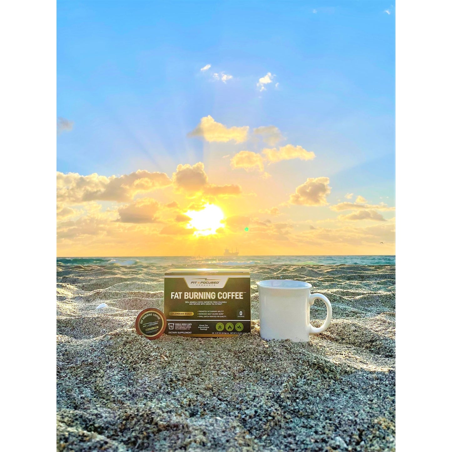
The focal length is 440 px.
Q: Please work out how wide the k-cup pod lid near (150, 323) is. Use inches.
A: Roughly 2.0 inches.
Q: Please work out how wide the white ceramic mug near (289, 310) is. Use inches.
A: Roughly 4.8 inches.
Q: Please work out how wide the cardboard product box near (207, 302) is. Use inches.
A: Roughly 5.5 inches.
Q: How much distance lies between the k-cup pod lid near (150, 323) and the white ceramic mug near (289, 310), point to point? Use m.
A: Roughly 0.217 metres.
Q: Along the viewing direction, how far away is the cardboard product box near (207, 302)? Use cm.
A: Roughly 71.0 centimetres.
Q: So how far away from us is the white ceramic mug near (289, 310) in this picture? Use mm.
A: Roughly 677 millimetres.
